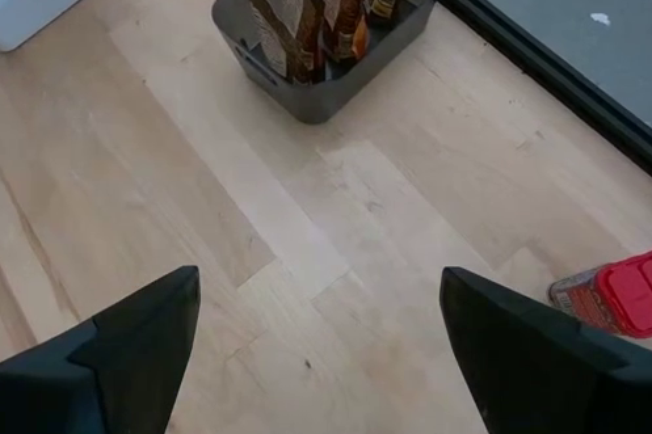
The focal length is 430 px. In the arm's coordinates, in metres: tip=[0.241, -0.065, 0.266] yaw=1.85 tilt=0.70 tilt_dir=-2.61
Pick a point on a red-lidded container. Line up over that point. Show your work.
Red-lidded container: pixel (632, 298)
Spot straight below the gripper: (358, 329)
Offset right in the image ~ 0.176 m
Offset up in the image ~ 0.015 m
Image right, in the arm's axes = (cos(yaw), sin(yaw)) = (cos(1.85), sin(1.85)) = (-0.276, 0.961)
Image up, in the arm's axes = (-sin(yaw), cos(yaw)) = (-0.961, -0.276)
Move = offset right * image right + offset up * image up = 0.176 * (-0.276, 0.961) + 0.015 * (-0.961, -0.276) = (-0.063, 0.165) m
New position = tip + move = (0.241, -0.065) + (-0.063, 0.165) = (0.178, 0.100) m
Distance to move = sqrt((-0.063)**2 + 0.165**2) = 0.177 m
Lined up before moving (within 0.02 m)? 0.177 >= 0.02, so no
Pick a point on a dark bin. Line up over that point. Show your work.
Dark bin: pixel (314, 101)
Spot straight below the gripper: (358, 329)
Offset right in the image ~ -0.026 m
Offset up in the image ~ 0.192 m
Image right, in the arm's axes = (cos(yaw), sin(yaw)) = (cos(1.85), sin(1.85)) = (-0.276, 0.961)
Image up, in the arm's axes = (-sin(yaw), cos(yaw)) = (-0.961, -0.276)
Move = offset right * image right + offset up * image up = -0.026 * (-0.276, 0.961) + 0.192 * (-0.961, -0.276) = (-0.177, -0.078) m
New position = tip + move = (0.241, -0.065) + (-0.177, -0.078) = (0.064, -0.143) m
Distance to move = sqrt((-0.177)**2 + (-0.078)**2) = 0.193 m
Lined up before moving (within 0.02 m)? 0.193 >= 0.02, so no
